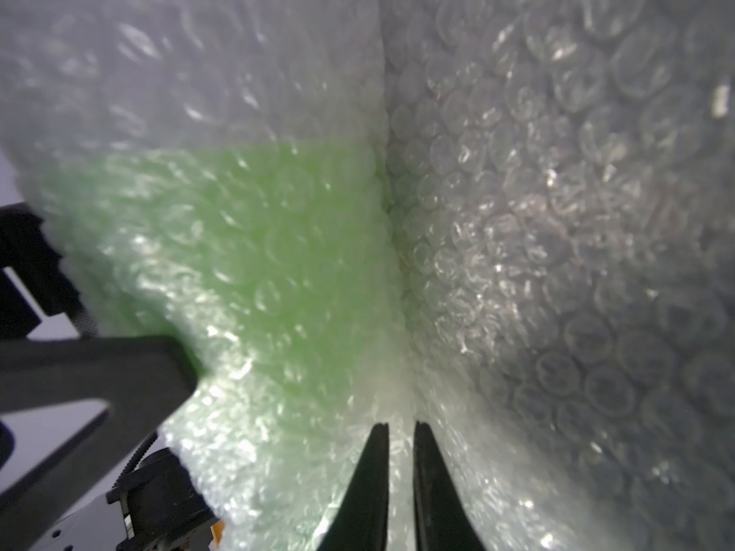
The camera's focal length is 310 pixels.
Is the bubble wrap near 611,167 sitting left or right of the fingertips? right
